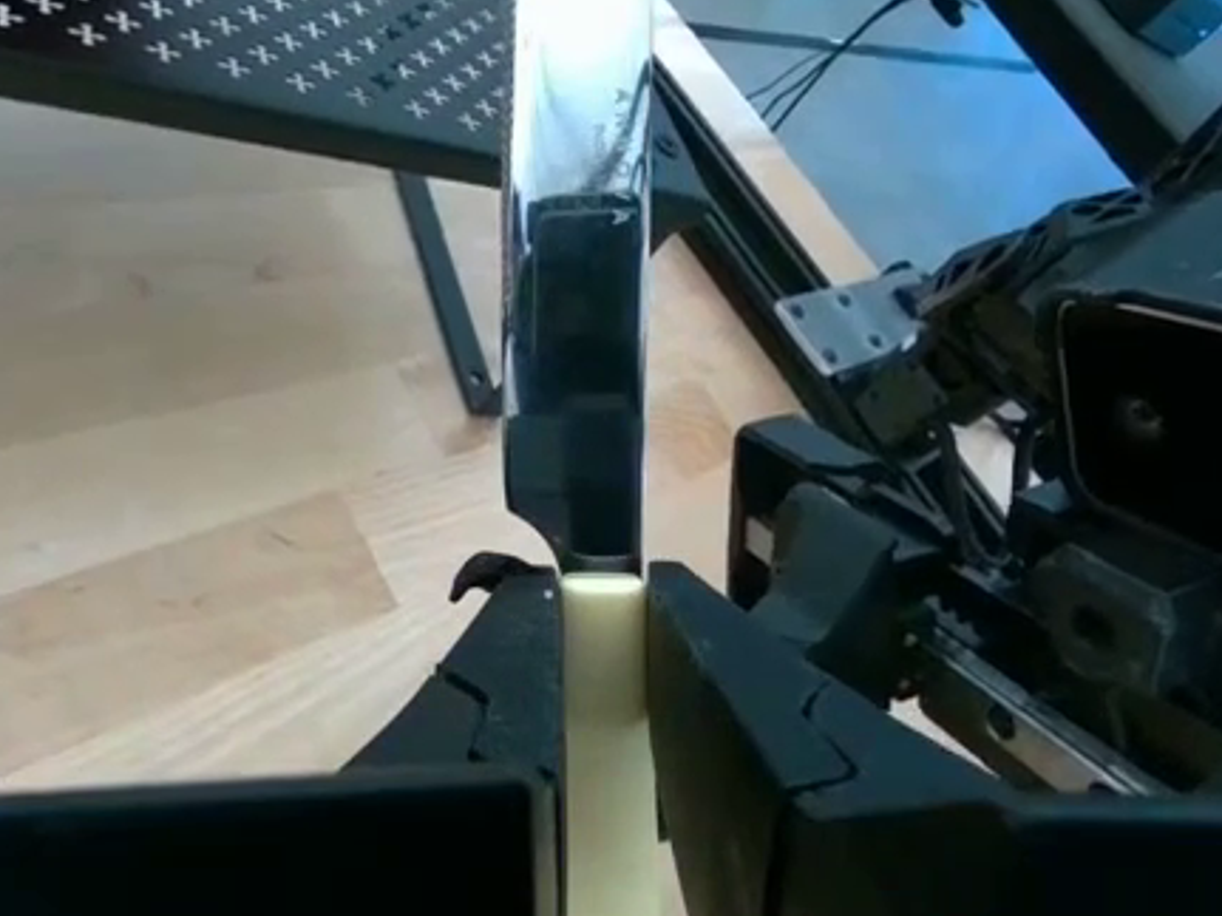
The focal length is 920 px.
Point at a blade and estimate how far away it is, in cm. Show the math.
Position in the image: (579, 112)
Opposite edges: (505, 241), (646, 244)
Size in the image = √((646 - 505)² + (244 - 241)²) = 141 px
Actual size ≈ 1.5 cm
Depth = focal length · actual size / size in the image = 920 · 1.5 / 141 = 9.8 cm
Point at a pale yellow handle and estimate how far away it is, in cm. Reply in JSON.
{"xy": [611, 784], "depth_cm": 9.4}
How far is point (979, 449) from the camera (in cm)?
55.0
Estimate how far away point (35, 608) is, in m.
0.26
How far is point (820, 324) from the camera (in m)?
0.52
